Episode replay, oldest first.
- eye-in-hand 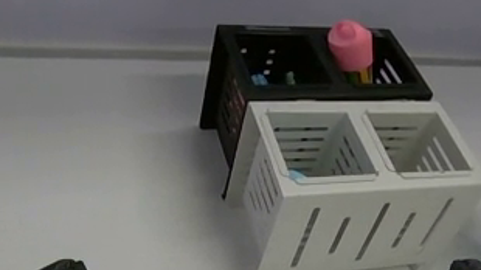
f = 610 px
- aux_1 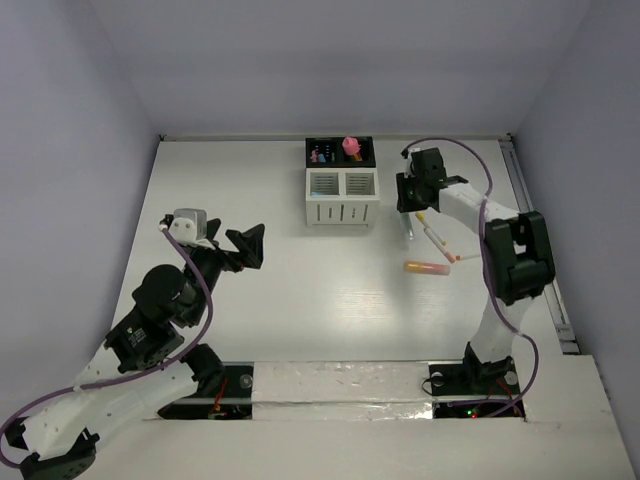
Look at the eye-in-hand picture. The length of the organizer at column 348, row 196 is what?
231 mm
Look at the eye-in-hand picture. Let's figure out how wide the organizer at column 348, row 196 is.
149 mm
